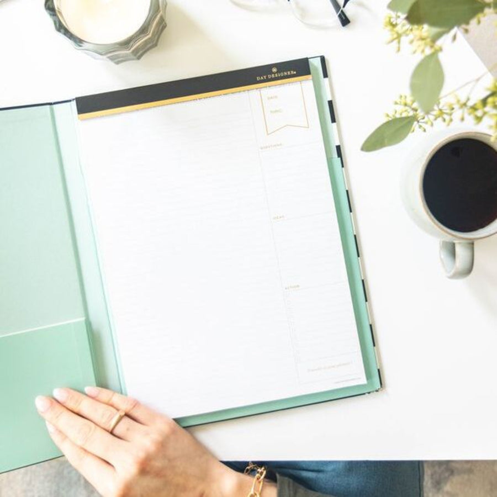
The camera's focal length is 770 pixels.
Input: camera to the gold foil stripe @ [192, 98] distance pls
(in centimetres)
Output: approx. 72.0 centimetres
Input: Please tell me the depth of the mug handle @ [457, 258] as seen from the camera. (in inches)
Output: approx. 26.3 inches
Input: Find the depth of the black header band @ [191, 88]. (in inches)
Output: approx. 28.3 inches
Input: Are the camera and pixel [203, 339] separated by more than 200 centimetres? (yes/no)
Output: no
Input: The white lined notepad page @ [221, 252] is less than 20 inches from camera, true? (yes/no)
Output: no
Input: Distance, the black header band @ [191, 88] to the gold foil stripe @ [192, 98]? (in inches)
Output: approx. 0.3 inches
